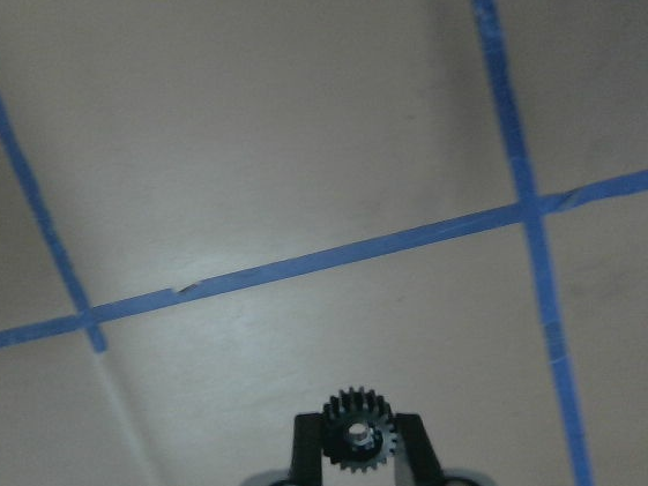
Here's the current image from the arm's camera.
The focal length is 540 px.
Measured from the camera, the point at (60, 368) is 12.3 inches away.
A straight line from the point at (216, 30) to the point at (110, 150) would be 3.2 inches long.
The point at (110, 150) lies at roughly 10.8 inches from the camera.
